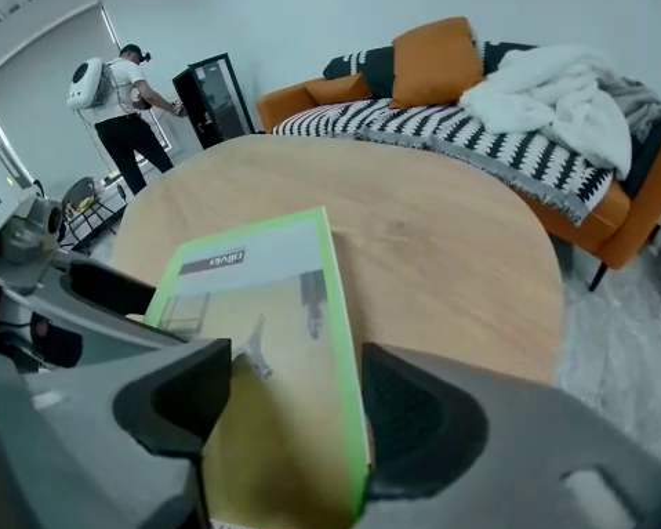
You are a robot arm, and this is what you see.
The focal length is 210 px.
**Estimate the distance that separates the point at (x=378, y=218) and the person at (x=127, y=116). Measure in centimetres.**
187.1 centimetres

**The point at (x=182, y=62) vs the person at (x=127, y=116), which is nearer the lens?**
the person at (x=127, y=116)

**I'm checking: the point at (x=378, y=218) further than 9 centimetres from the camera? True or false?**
true

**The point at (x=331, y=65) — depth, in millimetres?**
1053 millimetres

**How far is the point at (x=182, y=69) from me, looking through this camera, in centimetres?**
142.7 centimetres

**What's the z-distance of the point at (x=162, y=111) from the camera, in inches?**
62.5 inches

